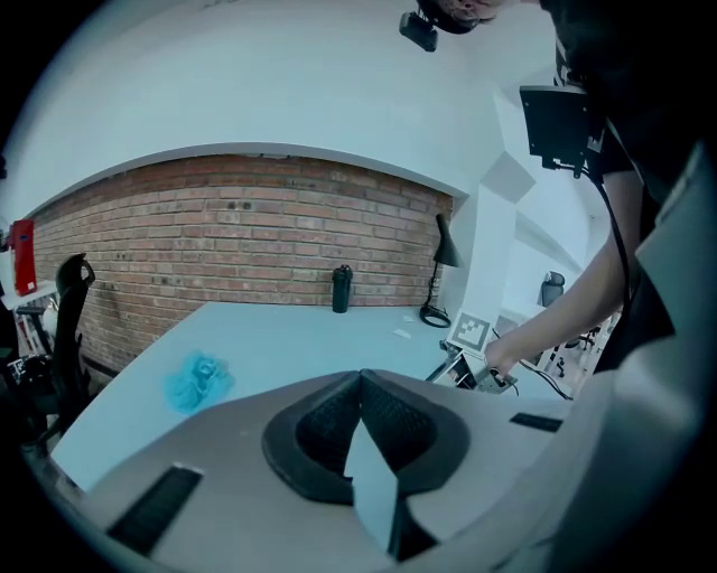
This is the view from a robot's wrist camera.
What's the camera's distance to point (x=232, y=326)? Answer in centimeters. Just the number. 49.5
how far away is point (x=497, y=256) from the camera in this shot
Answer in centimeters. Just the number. 80.0
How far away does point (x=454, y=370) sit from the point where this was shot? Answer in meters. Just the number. 0.235
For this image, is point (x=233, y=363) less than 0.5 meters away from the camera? yep
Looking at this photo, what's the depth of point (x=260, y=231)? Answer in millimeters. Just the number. 652
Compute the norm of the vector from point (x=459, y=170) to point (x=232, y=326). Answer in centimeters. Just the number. 121.6
